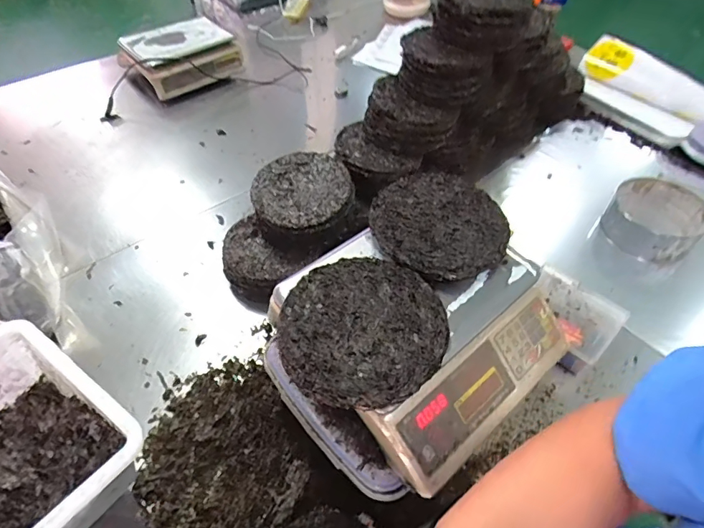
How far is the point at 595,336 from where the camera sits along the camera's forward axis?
2.684 feet

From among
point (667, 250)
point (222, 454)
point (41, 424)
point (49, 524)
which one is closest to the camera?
point (49, 524)

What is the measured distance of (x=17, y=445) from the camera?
54.3 cm

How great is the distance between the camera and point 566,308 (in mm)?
840

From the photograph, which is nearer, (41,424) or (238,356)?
(41,424)

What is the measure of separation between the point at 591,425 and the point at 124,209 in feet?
3.757

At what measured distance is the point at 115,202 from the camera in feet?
3.803

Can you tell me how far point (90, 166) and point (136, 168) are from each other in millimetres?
132

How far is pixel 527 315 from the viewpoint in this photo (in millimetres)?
637

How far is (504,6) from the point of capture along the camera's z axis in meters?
0.862

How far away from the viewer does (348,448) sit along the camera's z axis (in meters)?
0.592

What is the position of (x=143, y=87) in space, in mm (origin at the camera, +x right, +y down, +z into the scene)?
(-697, -589, 1453)

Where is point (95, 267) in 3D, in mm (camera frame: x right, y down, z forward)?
(-582, 7, 986)

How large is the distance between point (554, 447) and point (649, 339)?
1333 millimetres

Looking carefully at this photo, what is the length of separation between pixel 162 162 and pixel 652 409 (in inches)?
51.74

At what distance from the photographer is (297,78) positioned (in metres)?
1.498

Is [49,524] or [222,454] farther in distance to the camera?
[222,454]

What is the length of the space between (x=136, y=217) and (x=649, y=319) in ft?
4.735

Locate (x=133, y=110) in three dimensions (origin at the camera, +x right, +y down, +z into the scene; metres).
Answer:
(-0.707, -0.498, 1.405)

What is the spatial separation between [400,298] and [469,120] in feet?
2.181

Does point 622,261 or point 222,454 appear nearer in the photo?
point 222,454

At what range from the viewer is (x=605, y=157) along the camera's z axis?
1.287m

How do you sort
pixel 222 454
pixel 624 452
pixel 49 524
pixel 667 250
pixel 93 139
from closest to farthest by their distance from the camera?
1. pixel 624 452
2. pixel 49 524
3. pixel 222 454
4. pixel 667 250
5. pixel 93 139
